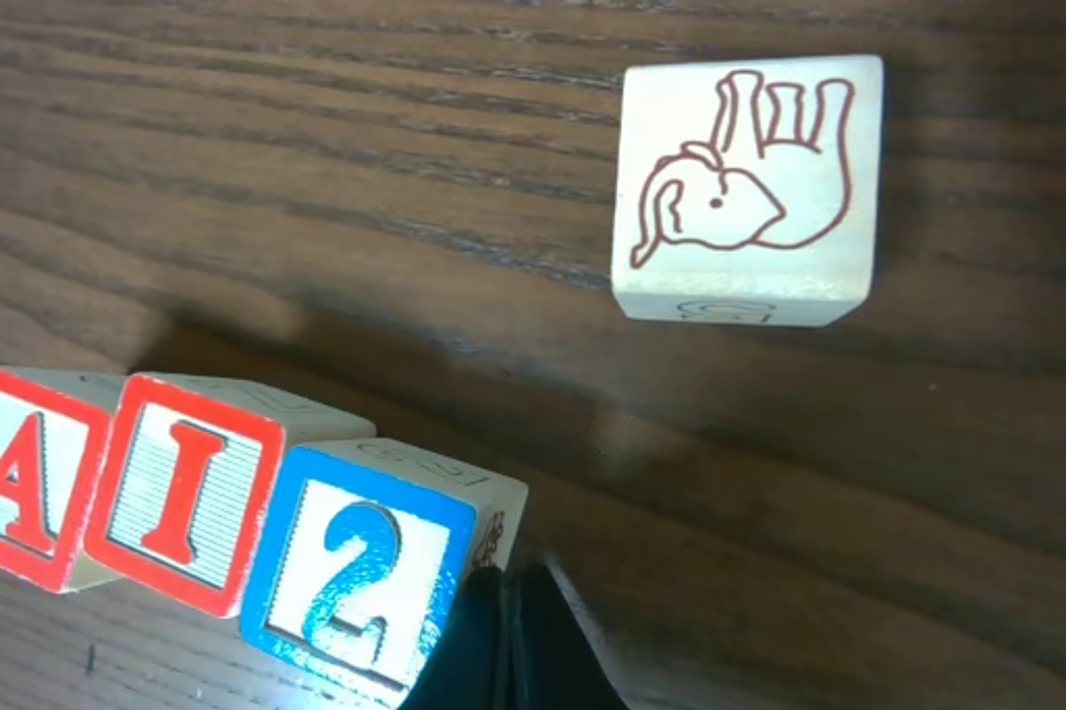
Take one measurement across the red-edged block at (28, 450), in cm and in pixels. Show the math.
Actual size ≈ 3.4 cm
Edge pixels: (24, 579), (31, 369)
Size in pixels = √((31 - 24)² + (579 - 369)²) = 210 px
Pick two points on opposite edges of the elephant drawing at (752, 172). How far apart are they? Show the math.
Actual size ≈ 2.2 cm
Edge pixels: (653, 168), (848, 176)
Size in pixels = √((848 - 653)² + (176 - 168)²) = 195 px
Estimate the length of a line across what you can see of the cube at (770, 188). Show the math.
Actual size ≈ 2.9 cm
Edge pixels: (618, 181), (875, 193)
Size in pixels = √((875 - 618)² + (193 - 181)²) = 257 px
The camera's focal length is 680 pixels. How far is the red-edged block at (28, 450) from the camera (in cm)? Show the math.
Depth = focal length · actual size / size in pixels = 680 · 3.4 / 210 = 11.0 cm
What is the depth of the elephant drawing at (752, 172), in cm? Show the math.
Depth = focal length · actual size / size in pixels = 680 · 2.2 / 195 = 7.7 cm
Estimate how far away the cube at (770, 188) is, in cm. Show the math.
Depth = focal length · actual size / size in pixels = 680 · 2.9 / 257 = 7.7 cm
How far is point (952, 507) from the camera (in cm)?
9.8
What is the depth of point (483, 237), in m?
0.121
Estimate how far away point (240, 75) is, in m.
0.137
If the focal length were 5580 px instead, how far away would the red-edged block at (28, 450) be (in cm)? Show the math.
Depth = focal length · actual size / size in pixels = 5580 · 3.4 / 210 = 90.3 cm
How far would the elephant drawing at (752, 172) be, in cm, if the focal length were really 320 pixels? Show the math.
Depth = focal length · actual size / size in pixels = 320 · 2.2 / 195 = 3.6 cm
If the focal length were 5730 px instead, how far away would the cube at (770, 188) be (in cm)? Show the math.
Depth = focal length · actual size / size in pixels = 5730 · 2.9 / 257 = 64.7 cm
